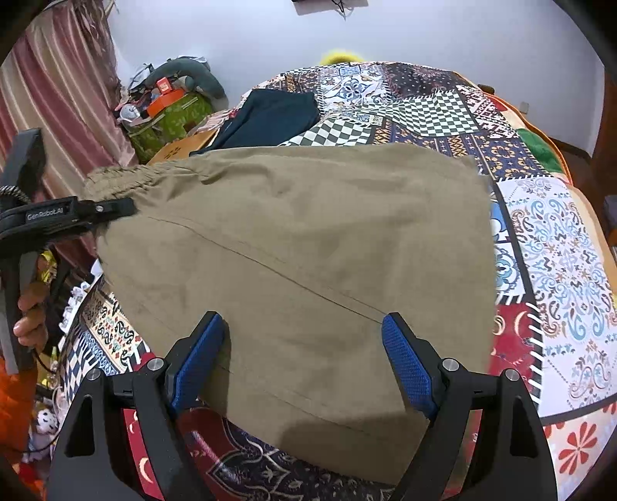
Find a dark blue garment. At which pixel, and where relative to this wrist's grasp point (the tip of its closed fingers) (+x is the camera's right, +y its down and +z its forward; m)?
(270, 115), offset (-0.075, -0.365, 0.358)

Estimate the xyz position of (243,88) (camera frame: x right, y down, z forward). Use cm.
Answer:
(-41.7, -120.6, 137.6)

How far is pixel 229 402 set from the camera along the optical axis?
3.68 inches

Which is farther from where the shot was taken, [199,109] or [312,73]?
[199,109]

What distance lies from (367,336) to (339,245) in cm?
5.6

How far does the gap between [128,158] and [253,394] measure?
6.603 feet

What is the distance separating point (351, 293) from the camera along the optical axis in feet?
0.42

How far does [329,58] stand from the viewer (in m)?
1.08

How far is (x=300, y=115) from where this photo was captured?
47.4 cm

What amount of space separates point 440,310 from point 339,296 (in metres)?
0.06

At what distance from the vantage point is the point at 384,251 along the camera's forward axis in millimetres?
139

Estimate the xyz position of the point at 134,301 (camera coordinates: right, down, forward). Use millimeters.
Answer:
(-112, 31, 128)

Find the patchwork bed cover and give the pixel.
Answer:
[559, 269]

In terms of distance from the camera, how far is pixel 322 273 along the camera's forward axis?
13.2cm

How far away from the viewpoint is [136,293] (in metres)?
0.13

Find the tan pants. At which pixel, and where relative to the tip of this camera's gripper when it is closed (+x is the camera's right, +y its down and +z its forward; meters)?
(293, 269), offset (-0.006, -0.028, 0.005)

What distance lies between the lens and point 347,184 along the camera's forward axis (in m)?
0.18

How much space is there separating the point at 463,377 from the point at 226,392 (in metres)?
0.10

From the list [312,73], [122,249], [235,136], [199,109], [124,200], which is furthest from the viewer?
[199,109]
